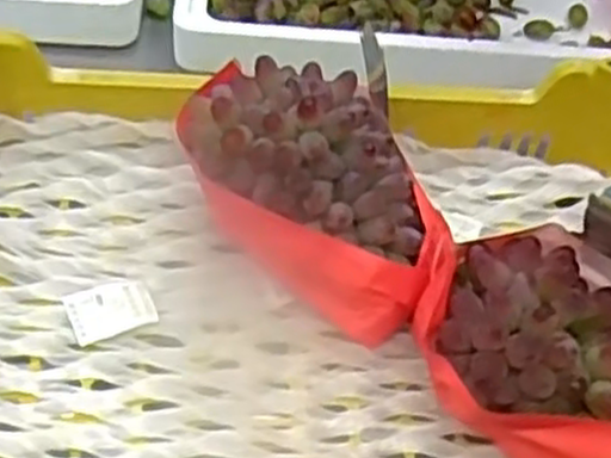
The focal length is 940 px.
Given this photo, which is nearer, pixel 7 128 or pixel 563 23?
pixel 7 128

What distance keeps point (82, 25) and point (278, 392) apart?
0.386 m

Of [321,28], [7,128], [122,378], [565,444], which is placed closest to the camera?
[565,444]

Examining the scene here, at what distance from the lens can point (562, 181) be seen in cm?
64.4

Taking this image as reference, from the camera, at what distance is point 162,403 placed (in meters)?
0.540

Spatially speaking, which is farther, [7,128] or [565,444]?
[7,128]

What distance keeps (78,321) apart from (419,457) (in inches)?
8.47

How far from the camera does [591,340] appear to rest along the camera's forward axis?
19.84 inches

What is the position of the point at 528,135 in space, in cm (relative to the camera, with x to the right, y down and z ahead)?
(15.8, -6.6, 66.1)

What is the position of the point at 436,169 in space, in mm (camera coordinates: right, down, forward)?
(92, -42, 660)

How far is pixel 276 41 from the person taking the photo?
29.71 inches

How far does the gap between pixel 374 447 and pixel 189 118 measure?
0.741 feet

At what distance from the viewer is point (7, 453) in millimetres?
502

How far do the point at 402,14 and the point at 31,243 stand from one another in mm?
373

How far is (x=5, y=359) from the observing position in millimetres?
545

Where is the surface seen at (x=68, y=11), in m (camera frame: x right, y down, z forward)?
(-0.193, -0.177, 0.771)

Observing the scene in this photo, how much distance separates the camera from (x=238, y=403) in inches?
21.45

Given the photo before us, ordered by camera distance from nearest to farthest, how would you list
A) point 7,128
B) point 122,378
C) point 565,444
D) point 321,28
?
point 565,444 < point 122,378 < point 7,128 < point 321,28

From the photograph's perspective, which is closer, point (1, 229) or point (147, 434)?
point (147, 434)

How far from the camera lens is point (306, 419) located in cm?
54.1

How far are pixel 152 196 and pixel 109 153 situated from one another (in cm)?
4.5

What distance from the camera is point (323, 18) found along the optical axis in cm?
77.6

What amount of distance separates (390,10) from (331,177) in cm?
29.8
